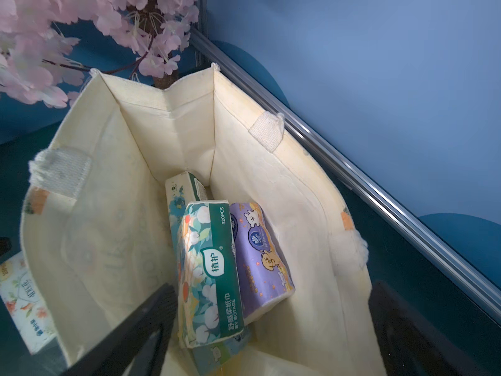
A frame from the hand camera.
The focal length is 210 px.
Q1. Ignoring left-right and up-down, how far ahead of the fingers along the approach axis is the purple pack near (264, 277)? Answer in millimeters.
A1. 113 millimeters

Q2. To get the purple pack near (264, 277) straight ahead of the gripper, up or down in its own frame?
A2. down

